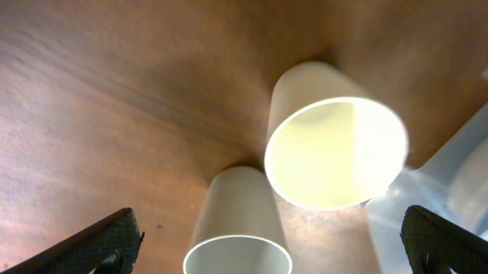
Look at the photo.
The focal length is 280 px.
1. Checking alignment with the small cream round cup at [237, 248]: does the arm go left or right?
Left
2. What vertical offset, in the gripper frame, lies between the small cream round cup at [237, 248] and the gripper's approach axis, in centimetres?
Down by 13.2 cm
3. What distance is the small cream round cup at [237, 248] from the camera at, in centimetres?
About 24.2 cm
